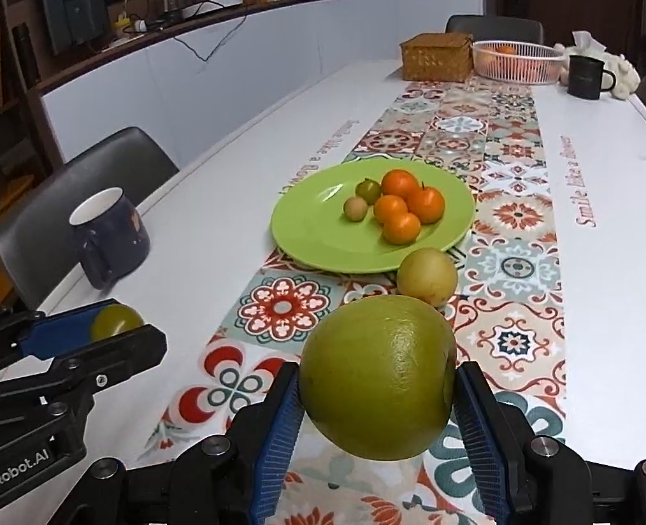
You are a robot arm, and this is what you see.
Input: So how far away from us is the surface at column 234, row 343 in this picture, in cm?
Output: 33
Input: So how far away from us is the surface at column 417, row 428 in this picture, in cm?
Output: 9
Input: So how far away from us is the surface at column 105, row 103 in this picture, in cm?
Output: 95
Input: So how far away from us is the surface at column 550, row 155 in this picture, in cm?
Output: 50
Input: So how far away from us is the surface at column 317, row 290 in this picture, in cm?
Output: 36
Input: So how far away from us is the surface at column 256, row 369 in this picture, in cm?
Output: 30
